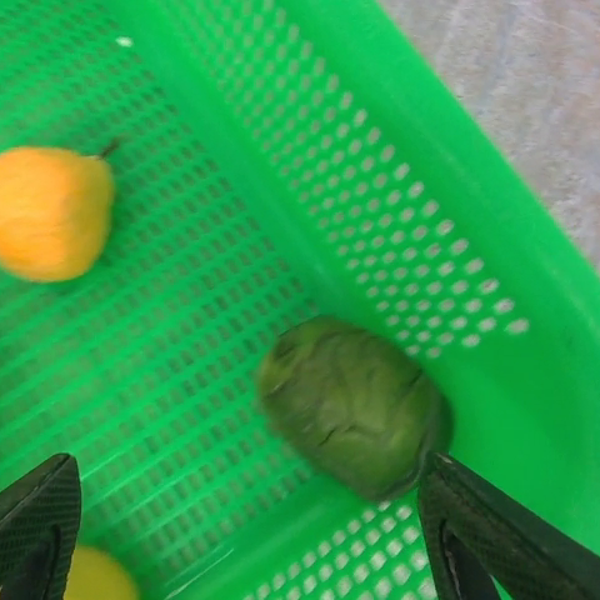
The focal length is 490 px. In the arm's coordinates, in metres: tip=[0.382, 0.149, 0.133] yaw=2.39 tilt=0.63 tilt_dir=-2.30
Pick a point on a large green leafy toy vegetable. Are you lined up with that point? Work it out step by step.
Large green leafy toy vegetable: pixel (356, 406)
Spot straight below the gripper: (252, 429)
Offset right in the image ≈ 0.034 m
Offset up in the image ≈ 0.012 m
Image right, in the arm's axes = (cos(yaw), sin(yaw)) = (cos(2.39), sin(2.39)) = (-0.731, 0.683)
Image up, in the arm's axes = (-sin(yaw), cos(yaw)) = (-0.683, -0.731)
Move = offset right * image right + offset up * image up = 0.034 * (-0.731, 0.683) + 0.012 * (-0.683, -0.731) = (-0.033, 0.014) m
Goal = tip + move = (0.382, 0.149) + (-0.033, 0.014) = (0.349, 0.163) m
Length of the move = sqrt((-0.033)^2 + 0.014^2) = 0.036 m
Lined up (within 0.02 m)? 0.036 >= 0.02, so no
